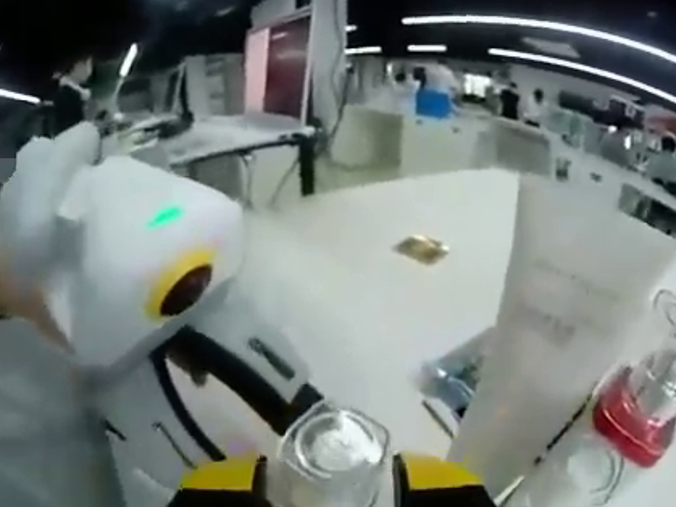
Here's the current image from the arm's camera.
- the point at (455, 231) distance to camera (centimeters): 54.1
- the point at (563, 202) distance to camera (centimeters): 9.4
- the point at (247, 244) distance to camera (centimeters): 48.5
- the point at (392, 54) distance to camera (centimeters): 413.5
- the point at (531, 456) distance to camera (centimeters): 11.4
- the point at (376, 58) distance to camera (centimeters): 408.1
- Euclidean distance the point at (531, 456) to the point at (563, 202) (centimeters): 10.8
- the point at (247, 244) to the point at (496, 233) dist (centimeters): 40.4
